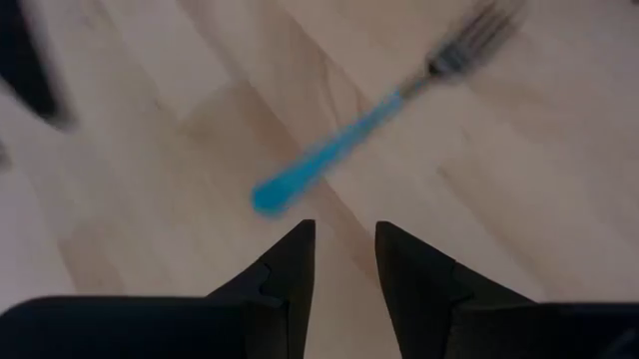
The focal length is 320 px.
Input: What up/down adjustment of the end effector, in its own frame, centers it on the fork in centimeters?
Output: Up by 6.6 centimetres.
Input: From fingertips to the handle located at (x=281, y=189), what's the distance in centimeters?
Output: Roughly 6.6 centimetres.
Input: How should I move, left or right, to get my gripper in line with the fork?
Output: Right.
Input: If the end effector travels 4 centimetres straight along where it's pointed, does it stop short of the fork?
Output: Yes.
